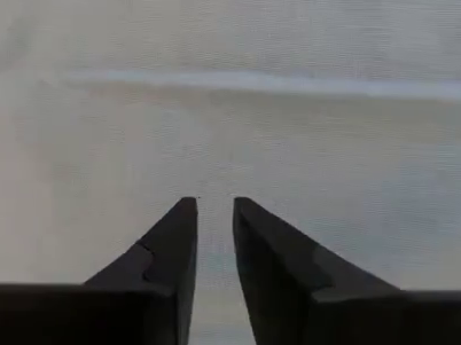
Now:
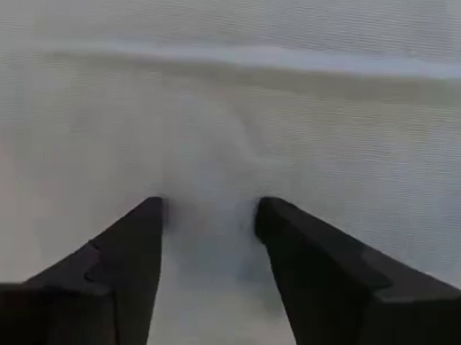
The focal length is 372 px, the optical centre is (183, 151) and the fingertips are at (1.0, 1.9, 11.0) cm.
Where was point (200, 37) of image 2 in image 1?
[189, 67]
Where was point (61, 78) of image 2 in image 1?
[85, 102]
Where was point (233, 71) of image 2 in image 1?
[215, 93]
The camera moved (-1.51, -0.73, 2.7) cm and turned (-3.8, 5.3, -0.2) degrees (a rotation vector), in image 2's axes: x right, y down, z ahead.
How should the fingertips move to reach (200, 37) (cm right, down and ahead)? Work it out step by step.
Match in image 1: (189, 67)
Lens distortion: small
With the camera's turn undone = (189, 67) rotated by (3.8, -5.3, 0.2) degrees = (155, 40)
Parallax in x = 155 - 200 = -45 px
Pixels from centre = 155 - 183 = -28 px
Depth = (focal length × move right - pixels from centre × move ahead) / parallax = (372 × (-1.51) - (-28) × 2.7) / (-45) = (-561.72 - (-75.6)) / (-45) = -486.12 / (-45) = 10.8 cm
Right of the camera = (x - centre x) × depth / focal length = (200 - 183) × 10.8 / 372 = 0.5 cm
Down from the camera = (y - centre y) × depth / focal length = (37 - 151) × 10.8 / 372 = -3.3 cm
From the fingertips = (right, down, depth) - fingertips = (0.5, -3.3, 10.8) - (1.0, 1.9, 11.0) = (-0.5, -5.2, -0.2) cm
Is that point where the fingertips would close? no
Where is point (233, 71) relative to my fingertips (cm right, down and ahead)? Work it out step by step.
Match in image 1: (215, 93)
Lens distortion: small
With the camera's turn undone = (215, 93) rotated by (3.8, -5.3, 0.2) degrees = (181, 68)
Parallax in x = 181 - 233 = -52 px
Pixels from centre = 181 - 183 = -2 px
Depth = (focal length × move right - pixels from centre × move ahead) / parallax = (372 × (-1.51) - (-2) × 2.7) / (-52) = (-561.72 - (-5.4)) / (-52) = -556.32 / (-52) = 10.7 cm
Right of the camera = (x - centre x) × depth / focal length = (233 - 183) × 10.7 / 372 = 1.4 cm
Down from the camera = (y - centre y) × depth / focal length = (71 - 151) × 10.7 / 372 = -2.3 cm
From the fingertips = (right, down, depth) - fingertips = (1.4, -2.3, 10.7) - (1.0, 1.9, 11.0) = (0.4, -4.2, -0.3) cm
Is that point where the fingertips would close? no
